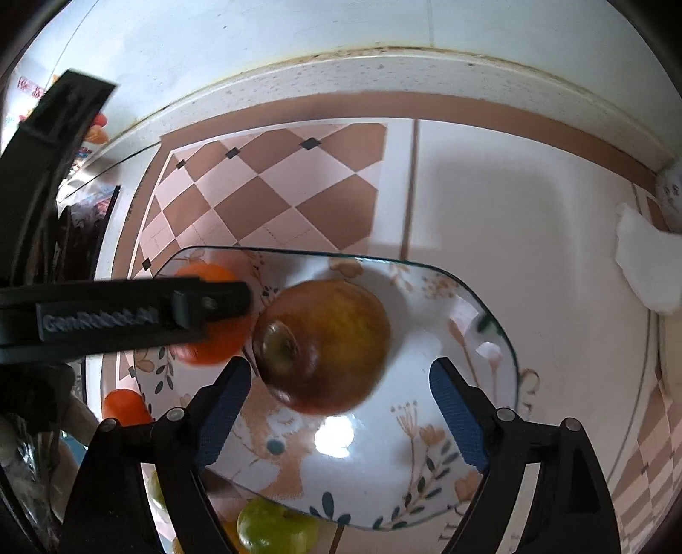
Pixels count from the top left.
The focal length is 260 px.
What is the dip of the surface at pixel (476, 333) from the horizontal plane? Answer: about 40 degrees
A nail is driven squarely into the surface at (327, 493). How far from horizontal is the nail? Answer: about 50 degrees
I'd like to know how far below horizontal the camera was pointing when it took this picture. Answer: about 71 degrees
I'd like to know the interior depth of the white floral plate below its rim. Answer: about 2.1 centimeters
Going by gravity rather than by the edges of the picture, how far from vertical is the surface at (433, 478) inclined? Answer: about 54 degrees
